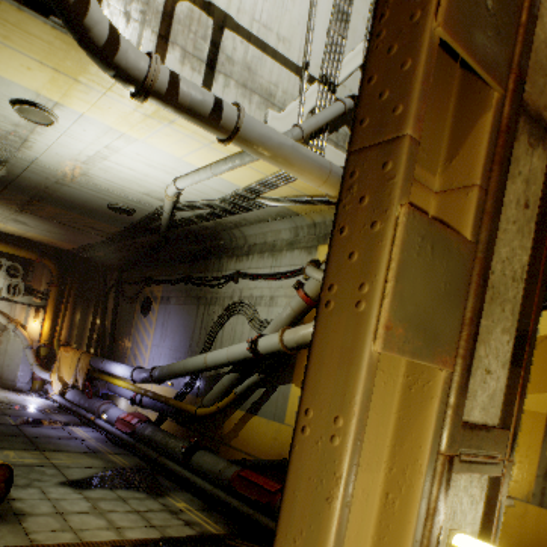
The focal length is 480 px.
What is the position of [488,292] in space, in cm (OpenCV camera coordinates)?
(89, 10, 214)

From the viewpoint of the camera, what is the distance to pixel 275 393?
12045mm

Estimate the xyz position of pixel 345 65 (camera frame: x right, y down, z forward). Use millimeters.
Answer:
(1271, -3762, 10077)

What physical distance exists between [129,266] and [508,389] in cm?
1933

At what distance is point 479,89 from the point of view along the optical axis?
6.72 feet

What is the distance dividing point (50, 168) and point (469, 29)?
40.6ft

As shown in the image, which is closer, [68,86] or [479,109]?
[479,109]

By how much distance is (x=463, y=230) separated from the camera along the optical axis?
1.91 meters

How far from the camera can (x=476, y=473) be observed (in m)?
1.99

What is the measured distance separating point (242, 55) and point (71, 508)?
8409 millimetres

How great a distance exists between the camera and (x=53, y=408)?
1825cm

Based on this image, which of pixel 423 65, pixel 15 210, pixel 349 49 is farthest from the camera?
pixel 15 210

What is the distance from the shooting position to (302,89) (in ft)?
30.5

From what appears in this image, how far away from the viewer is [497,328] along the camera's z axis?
86.4 inches

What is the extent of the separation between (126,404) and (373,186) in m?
18.6

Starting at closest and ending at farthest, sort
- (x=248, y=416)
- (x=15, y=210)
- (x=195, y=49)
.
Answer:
(x=195, y=49) < (x=248, y=416) < (x=15, y=210)

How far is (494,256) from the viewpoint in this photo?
2168 millimetres

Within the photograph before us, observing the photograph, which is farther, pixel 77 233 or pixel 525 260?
pixel 77 233

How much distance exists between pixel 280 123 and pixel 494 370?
294 inches

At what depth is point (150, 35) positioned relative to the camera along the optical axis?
756cm

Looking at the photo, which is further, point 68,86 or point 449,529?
point 68,86

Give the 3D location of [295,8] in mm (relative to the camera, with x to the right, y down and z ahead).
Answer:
(306, -4478, 9427)

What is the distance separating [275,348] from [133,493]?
4.47 meters
